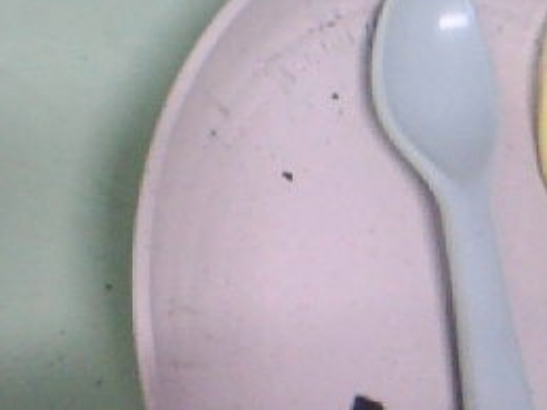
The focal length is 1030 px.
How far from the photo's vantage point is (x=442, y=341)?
9.04 inches

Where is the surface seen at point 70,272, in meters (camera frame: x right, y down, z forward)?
(-0.040, 0.013, 0.200)

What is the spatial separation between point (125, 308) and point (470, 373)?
0.08m

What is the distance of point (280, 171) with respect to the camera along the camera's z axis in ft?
0.73

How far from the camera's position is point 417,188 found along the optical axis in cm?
23.9

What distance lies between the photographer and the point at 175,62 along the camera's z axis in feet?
0.74

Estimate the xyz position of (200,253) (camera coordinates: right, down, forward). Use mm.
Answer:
(-15, 10, 207)

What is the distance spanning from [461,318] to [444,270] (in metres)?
0.01

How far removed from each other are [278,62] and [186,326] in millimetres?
63

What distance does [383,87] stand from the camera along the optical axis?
235 millimetres

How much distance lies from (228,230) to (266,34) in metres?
0.04

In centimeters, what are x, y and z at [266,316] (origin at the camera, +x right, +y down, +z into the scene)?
(-0.2, 2.3, 21.2)

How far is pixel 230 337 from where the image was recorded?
0.21 metres

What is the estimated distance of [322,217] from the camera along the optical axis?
0.23 metres

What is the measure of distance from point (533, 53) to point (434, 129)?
45 mm

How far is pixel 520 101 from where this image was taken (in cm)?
26.3

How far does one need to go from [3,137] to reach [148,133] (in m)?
0.03

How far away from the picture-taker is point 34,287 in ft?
0.64
